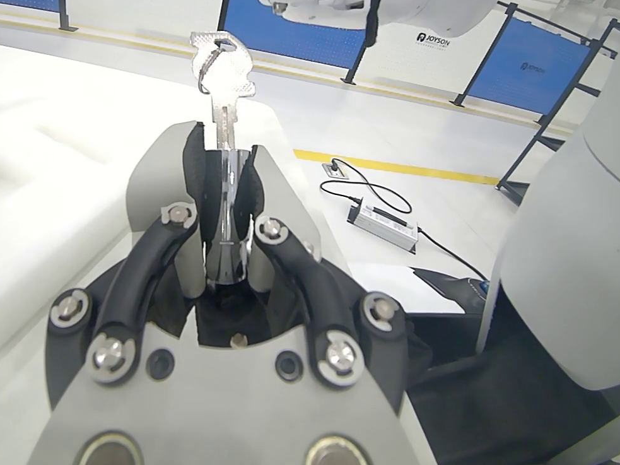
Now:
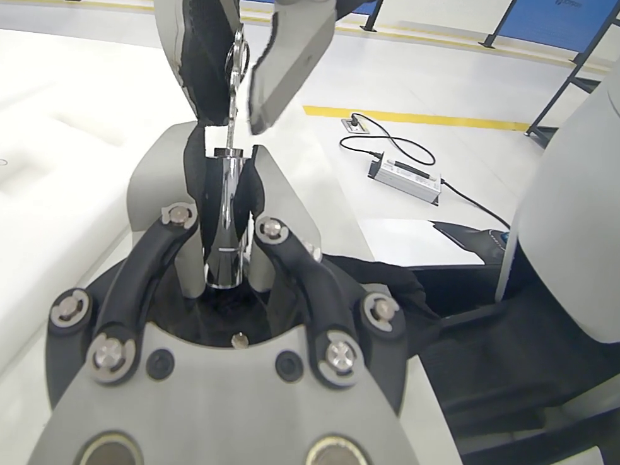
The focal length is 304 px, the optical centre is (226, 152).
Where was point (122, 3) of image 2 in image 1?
[115, 37]
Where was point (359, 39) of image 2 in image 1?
[340, 90]
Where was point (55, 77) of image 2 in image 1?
[44, 91]
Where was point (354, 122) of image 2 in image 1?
[334, 167]
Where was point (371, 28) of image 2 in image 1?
[350, 81]
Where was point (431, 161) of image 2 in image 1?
[408, 209]
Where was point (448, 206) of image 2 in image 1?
[425, 255]
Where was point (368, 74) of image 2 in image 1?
[348, 122]
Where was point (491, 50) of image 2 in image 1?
[461, 108]
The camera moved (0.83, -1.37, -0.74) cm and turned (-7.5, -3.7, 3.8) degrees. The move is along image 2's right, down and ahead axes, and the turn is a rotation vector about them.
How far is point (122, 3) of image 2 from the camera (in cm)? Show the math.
Same point in image 1: (115, 37)
Lens distortion: small
Without the rotation = (115, 37) rotated by (7.5, 3.7, -3.8) degrees = (122, 0)
Shift in y = 0 - 3 = -3 px, too small to triangulate
Depth ≈ 276.3 cm
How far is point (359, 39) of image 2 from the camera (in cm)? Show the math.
Same point in image 1: (340, 90)
Lens distortion: small
Without the rotation = (340, 90) rotated by (7.5, 3.7, -3.8) degrees = (362, 36)
Shift in x = 362 - 359 = 3 px, too small to triangulate
Depth ≈ 279.0 cm
